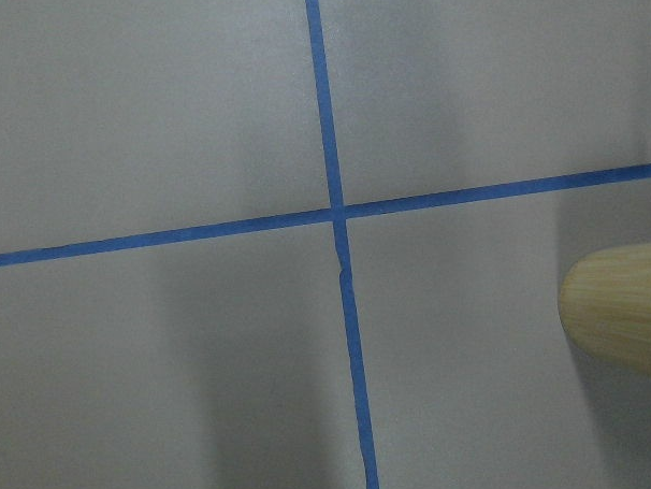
### Looking at this photo, what's the depth of point 547,277?
0.36m

### How far away does point 250,404 sit from the point where this was shot?
0.38m

### What distance is there between point 250,404 and point 322,315?
0.09m

### How far away from the viewer does point 554,260 sit?
0.37m

### Determine the distance from point 547,277 to point 433,30.
0.20m

### What's the depth of point 433,30 in this frame?
0.38m

### For this image, determine the depth of point 570,25.
0.37m

